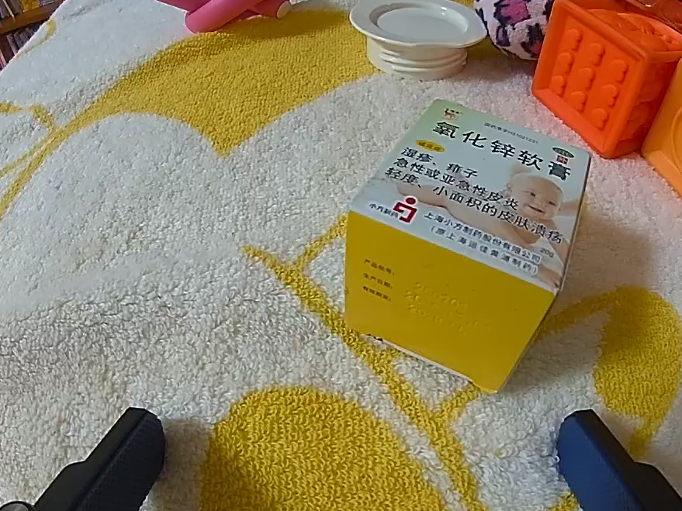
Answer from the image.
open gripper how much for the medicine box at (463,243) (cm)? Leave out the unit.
4.4
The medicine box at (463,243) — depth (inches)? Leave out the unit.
3.5
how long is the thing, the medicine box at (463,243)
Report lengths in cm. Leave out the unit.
6.3
